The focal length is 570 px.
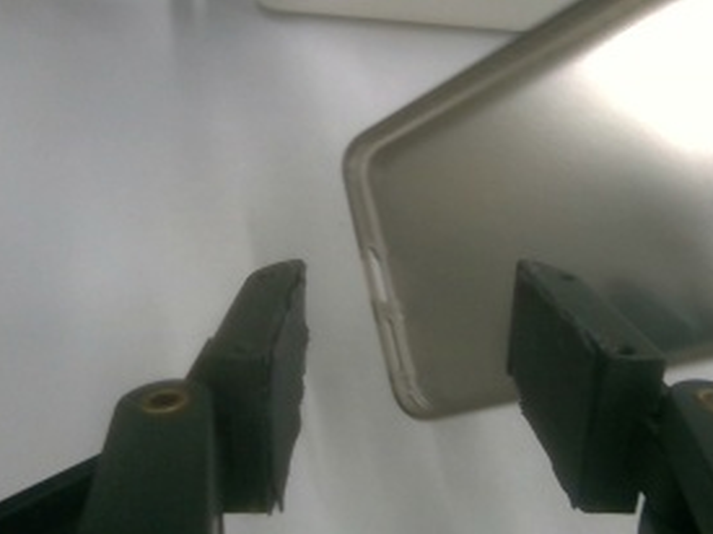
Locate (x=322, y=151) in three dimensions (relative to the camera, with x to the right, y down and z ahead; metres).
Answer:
(-0.015, -0.050, 0.245)

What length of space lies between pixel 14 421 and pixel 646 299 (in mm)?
170

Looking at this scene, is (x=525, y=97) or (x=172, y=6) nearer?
(x=525, y=97)

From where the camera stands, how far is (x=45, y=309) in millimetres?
183

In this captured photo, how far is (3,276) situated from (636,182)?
0.191 metres

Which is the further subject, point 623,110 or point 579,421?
point 623,110

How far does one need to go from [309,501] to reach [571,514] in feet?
0.280

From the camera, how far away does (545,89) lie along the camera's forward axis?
0.140 meters

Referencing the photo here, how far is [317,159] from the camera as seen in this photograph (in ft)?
0.793

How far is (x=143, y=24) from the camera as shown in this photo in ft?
0.863

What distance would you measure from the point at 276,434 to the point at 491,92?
108 millimetres

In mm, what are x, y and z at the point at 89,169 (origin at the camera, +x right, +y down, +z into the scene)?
(-102, -37, 215)

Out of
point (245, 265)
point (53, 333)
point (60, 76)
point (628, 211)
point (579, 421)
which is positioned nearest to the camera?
point (579, 421)

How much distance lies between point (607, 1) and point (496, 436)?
13.5 centimetres

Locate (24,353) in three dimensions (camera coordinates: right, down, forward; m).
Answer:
(-0.103, 0.027, 0.174)

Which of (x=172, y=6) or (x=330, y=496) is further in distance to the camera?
(x=172, y=6)

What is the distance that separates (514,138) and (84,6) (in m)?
0.223

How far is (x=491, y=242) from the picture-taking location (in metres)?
0.140

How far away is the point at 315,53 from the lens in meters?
0.278

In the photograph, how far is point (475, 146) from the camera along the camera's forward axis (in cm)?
14.6

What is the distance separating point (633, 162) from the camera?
0.427ft

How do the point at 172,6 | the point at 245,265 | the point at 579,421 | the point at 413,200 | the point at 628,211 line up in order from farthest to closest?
the point at 172,6
the point at 245,265
the point at 413,200
the point at 628,211
the point at 579,421

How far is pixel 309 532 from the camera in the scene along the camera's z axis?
0.164 m
